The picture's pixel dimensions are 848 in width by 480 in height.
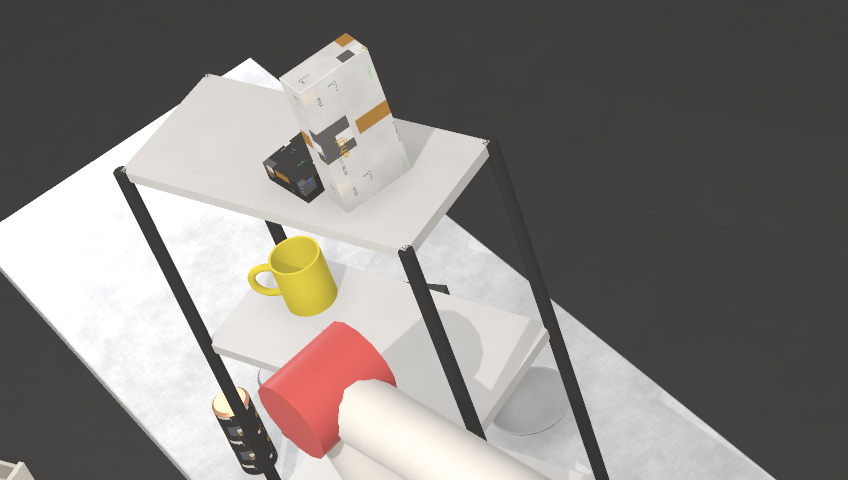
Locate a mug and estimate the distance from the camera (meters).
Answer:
[298,276], 2.654 meters

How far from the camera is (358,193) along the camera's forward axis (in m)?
2.350

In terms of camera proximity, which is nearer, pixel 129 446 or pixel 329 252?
pixel 329 252

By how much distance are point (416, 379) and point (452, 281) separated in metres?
0.576

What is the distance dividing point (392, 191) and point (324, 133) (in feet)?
0.403

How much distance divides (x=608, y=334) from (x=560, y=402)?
4.491 feet

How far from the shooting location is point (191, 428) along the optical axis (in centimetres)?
307.3

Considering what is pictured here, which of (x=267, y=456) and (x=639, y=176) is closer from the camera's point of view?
(x=267, y=456)

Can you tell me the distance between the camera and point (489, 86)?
4904 millimetres

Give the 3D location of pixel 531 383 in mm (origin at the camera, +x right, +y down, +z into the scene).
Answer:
(147, 196, 2950)

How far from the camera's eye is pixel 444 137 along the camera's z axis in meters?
2.403

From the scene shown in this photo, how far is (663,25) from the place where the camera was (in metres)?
4.893

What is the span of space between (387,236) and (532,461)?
63.4cm

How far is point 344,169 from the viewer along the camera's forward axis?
2.322 meters

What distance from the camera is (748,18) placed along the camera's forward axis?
4.831 meters

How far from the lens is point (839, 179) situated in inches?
173.32

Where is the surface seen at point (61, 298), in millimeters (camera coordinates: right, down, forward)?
(-563, 91, 3345)

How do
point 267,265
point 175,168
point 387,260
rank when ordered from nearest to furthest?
point 175,168 < point 267,265 < point 387,260
